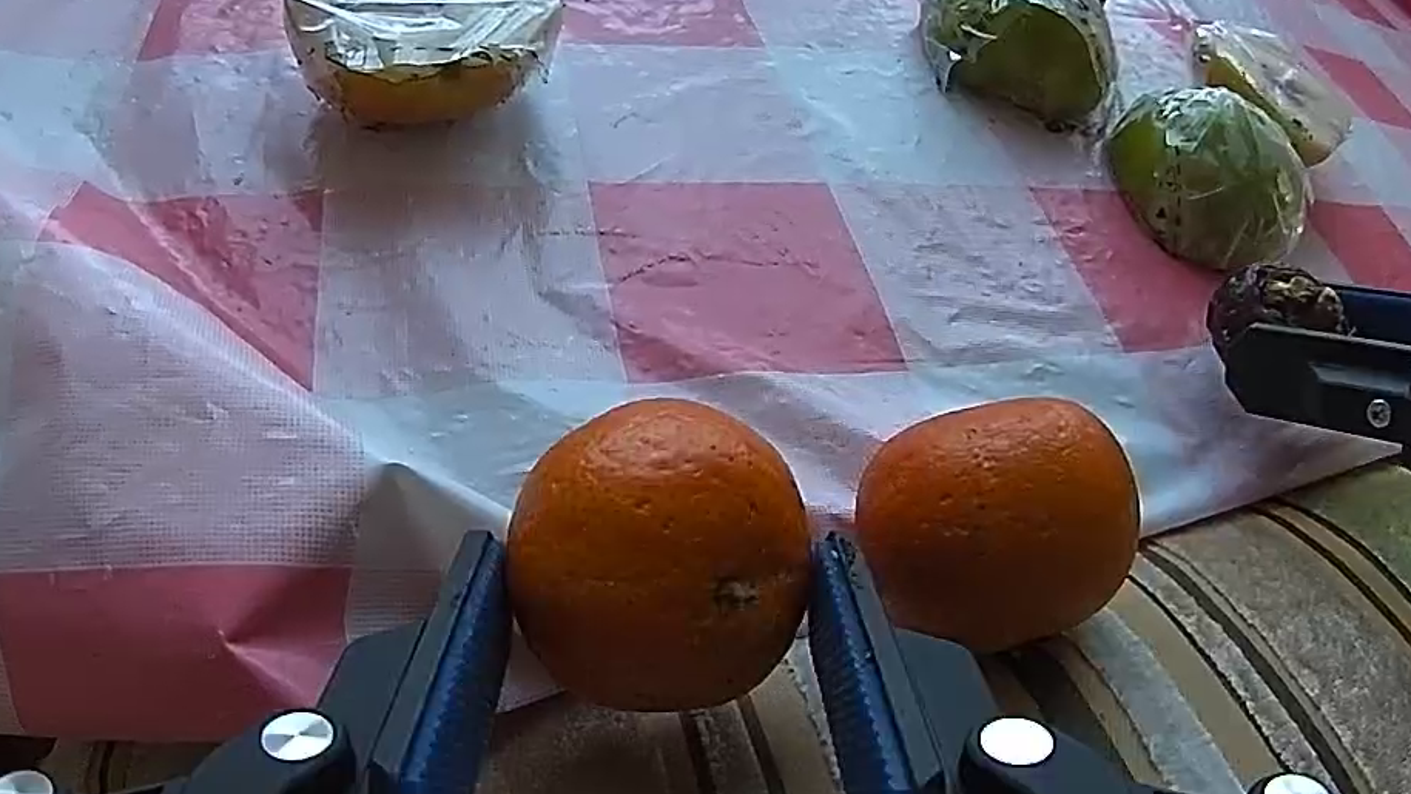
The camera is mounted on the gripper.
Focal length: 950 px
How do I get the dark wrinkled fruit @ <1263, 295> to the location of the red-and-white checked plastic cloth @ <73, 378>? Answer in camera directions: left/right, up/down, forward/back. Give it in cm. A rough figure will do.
left 22 cm; down 1 cm; back 6 cm
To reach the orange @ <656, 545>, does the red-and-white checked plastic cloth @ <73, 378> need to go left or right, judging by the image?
right
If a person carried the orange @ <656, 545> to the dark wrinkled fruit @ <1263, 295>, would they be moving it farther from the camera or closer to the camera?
farther
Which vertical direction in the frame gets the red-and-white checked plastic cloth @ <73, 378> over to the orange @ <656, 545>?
down
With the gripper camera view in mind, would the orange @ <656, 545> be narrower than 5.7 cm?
yes
